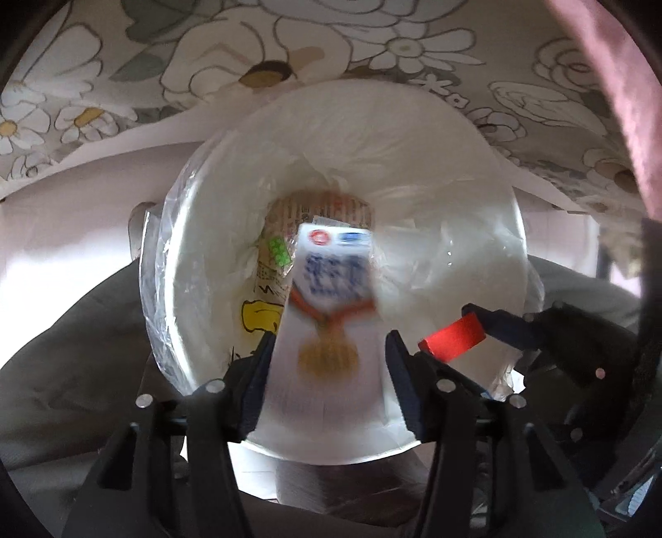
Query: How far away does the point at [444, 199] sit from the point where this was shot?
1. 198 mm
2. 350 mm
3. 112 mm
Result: 1
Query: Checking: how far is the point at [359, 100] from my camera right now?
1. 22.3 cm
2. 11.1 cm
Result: 2
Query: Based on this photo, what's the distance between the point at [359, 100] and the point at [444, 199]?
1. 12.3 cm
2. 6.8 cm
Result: 1
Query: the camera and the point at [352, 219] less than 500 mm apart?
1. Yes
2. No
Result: 1
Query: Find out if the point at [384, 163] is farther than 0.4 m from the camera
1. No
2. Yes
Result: 1
